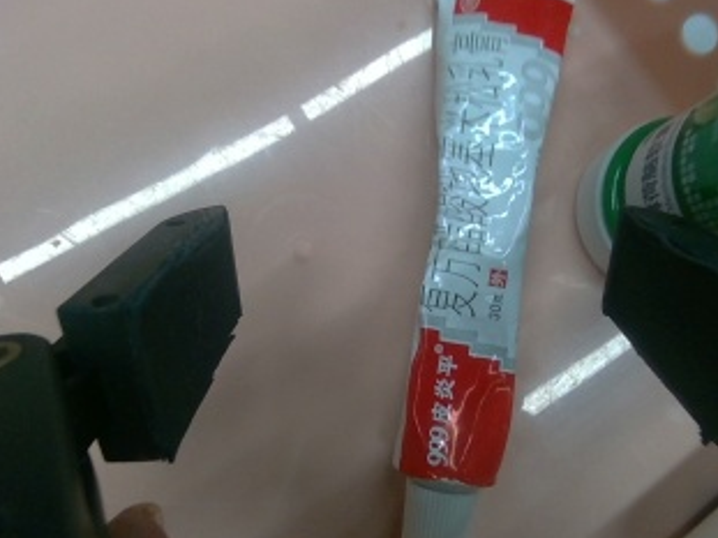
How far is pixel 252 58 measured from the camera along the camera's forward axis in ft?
0.405

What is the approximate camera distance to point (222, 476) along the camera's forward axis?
4.57 inches

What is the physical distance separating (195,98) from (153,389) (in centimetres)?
7.8

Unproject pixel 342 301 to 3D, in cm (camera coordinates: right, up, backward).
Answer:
(-0.4, -0.8, -12.0)

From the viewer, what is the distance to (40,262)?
0.394ft

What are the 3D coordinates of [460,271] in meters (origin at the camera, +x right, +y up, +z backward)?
(0.021, 0.000, -0.103)

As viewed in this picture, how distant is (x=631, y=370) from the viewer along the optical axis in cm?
11.9

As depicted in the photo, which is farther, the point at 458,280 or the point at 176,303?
the point at 458,280

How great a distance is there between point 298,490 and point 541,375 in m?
0.063

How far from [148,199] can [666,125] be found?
0.114 m

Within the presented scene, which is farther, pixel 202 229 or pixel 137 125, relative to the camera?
pixel 137 125

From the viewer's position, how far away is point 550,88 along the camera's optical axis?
11.1 cm

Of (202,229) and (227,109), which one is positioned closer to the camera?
(202,229)

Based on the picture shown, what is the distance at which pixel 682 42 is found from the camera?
108 mm

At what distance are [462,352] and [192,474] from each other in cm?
6.7

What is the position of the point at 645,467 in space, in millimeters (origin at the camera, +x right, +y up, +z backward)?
(71, -49, -118)

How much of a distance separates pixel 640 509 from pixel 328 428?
0.079 metres

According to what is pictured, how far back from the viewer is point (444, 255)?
104 millimetres

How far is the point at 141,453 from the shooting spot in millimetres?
73

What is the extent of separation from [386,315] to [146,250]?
0.185 feet

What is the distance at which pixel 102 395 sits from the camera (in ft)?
0.230
